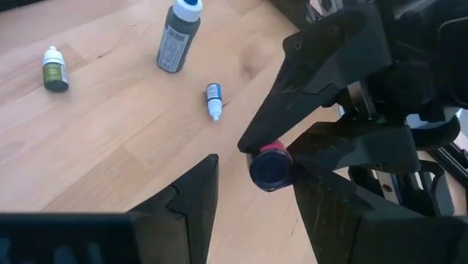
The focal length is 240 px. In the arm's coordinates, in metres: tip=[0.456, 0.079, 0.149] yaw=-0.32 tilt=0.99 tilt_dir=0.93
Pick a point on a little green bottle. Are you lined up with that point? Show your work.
Little green bottle: pixel (53, 70)
Spot straight below the gripper: (174, 228)
Gap right in the image: about -0.141 m
Gap up in the image: about 0.128 m
Image right, in the arm's axes = (cos(yaw), sin(yaw)) = (cos(-0.32), sin(-0.32)) = (0.949, -0.315)
Image up, in the arm's axes = (-sin(yaw), cos(yaw)) = (0.315, 0.949)
Move = gap right * image right + gap up * image up = -0.141 * (0.949, -0.315) + 0.128 * (0.315, 0.949) = (-0.093, 0.166) m
Goal = tip + move = (0.456, 0.079) + (-0.093, 0.166) = (0.363, 0.245) m
Length of the move = sqrt((-0.093)^2 + 0.166^2) = 0.190 m
Lined up (within 0.02 m)? 0.190 >= 0.02, so no
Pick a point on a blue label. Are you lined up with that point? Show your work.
Blue label: pixel (213, 94)
Spot straight below the gripper: (174, 228)
Gap right in the image: about 0.021 m
Gap up in the image: about 0.155 m
Image right, in the arm's axes = (cos(yaw), sin(yaw)) = (cos(-0.32), sin(-0.32)) = (0.949, -0.315)
Image up, in the arm's axes = (-sin(yaw), cos(yaw)) = (0.315, 0.949)
Move = gap right * image right + gap up * image up = 0.021 * (0.949, -0.315) + 0.155 * (0.315, 0.949) = (0.069, 0.140) m
Goal = tip + move = (0.456, 0.079) + (0.069, 0.140) = (0.525, 0.219) m
Length of the move = sqrt(0.069^2 + 0.140^2) = 0.156 m
Lined up (within 0.02 m)? 0.156 >= 0.02, so no
